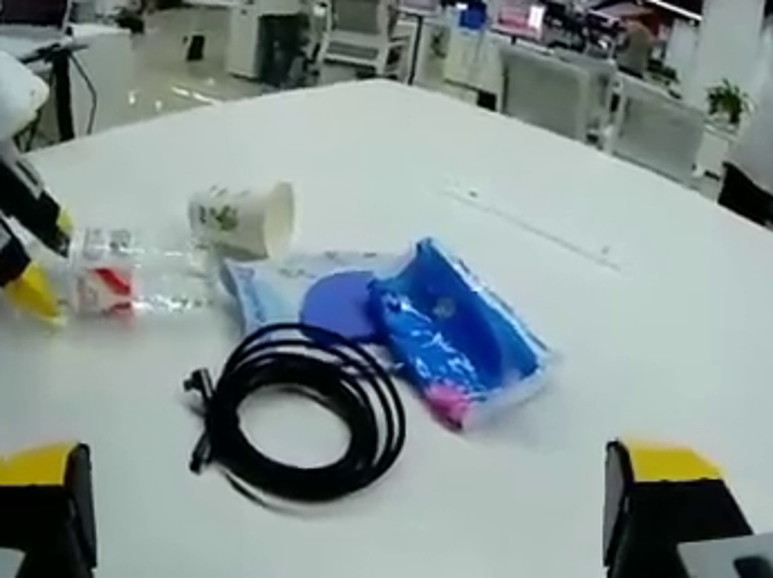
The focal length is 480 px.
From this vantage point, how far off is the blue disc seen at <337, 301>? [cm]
37.4 centimeters

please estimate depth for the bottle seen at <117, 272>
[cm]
31.1 centimeters

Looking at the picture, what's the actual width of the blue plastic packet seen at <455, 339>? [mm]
83 millimeters

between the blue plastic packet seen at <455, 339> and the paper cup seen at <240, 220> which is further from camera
The paper cup

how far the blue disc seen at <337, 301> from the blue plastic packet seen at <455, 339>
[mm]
99 millimeters

